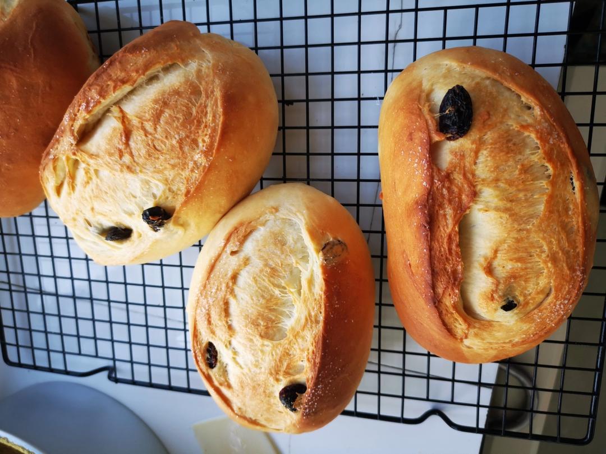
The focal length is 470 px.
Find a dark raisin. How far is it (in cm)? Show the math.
Position in the image: (455, 113)
Endpoints: (452, 140), (459, 85)
Size in pixels = √((459 - 452)² + (140 - 85)²) = 55 px
Physical size ≈ 2.4 cm
Depth = focal length · physical size / size in pixels = 470 · 2.4 / 55 = 20.5 cm
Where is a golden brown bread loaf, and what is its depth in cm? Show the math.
Position in the image: (483, 204)
Endpoints: (468, 47), (497, 357)
Size in pixels = √((497 - 468)² + (357 - 47)²) = 311 px
Physical size ≈ 14.0 cm
Depth = focal length · physical size / size in pixels = 470 · 14.0 / 311 = 21.2 cm
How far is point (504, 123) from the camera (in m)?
0.207
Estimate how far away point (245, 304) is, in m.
0.238
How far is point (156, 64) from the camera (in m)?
0.237
